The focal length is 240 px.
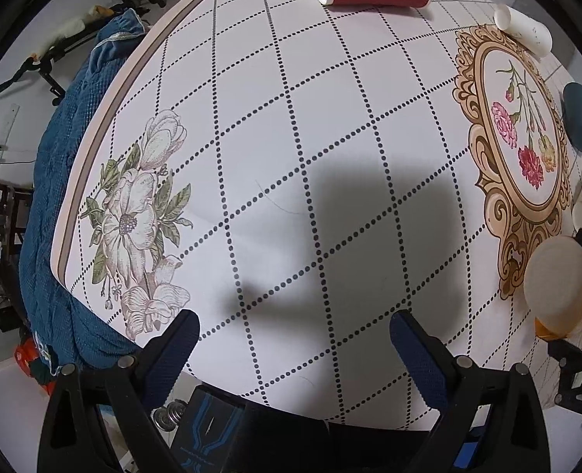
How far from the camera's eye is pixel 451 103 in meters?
0.147

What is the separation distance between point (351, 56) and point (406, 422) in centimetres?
32.0

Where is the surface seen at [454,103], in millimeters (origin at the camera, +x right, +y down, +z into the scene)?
(141, -117, 146)

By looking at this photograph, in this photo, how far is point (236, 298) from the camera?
15.7 centimetres

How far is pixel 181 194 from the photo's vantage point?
161 millimetres

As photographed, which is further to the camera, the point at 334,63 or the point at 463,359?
the point at 334,63

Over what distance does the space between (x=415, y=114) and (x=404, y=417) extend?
25.3 cm

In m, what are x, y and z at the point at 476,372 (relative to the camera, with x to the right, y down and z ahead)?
(0.064, 0.046, 0.053)

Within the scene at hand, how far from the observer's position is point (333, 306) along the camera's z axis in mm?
152

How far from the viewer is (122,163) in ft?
0.548

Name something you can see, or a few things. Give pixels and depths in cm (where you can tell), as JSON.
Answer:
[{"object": "white cup", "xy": [524, 26]}, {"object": "dark teal cup", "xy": [580, 118]}, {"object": "checked tablecloth", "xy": [291, 133], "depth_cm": 15.6}, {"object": "blue cloth", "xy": [45, 212]}]

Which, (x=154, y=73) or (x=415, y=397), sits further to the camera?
(x=154, y=73)

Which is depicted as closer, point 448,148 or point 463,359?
point 463,359

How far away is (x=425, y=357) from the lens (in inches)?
2.80

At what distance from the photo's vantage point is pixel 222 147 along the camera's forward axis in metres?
0.160

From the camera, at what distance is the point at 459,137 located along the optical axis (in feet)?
0.479

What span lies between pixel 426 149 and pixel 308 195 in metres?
0.098

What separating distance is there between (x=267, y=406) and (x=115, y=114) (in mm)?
308
